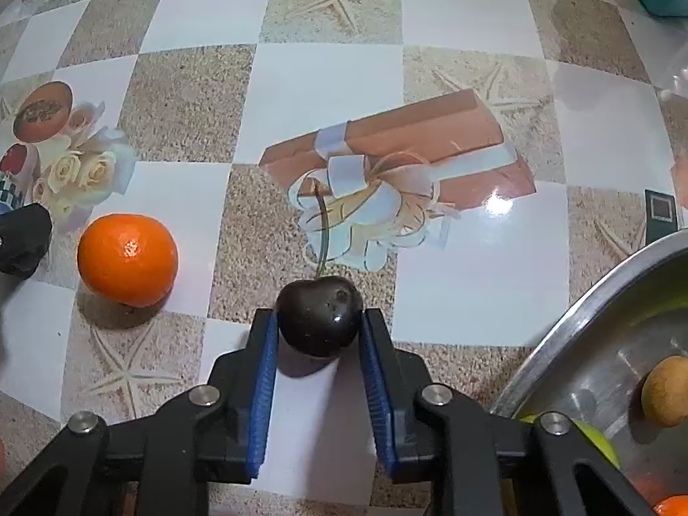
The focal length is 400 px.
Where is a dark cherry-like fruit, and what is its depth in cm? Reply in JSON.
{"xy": [318, 314], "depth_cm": 11.6}
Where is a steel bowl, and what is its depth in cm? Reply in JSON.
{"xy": [607, 286], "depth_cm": 9.2}
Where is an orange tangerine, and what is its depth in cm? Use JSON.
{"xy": [126, 252], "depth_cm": 11.8}
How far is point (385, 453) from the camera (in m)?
0.07
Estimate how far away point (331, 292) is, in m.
0.12
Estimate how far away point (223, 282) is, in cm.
14.4
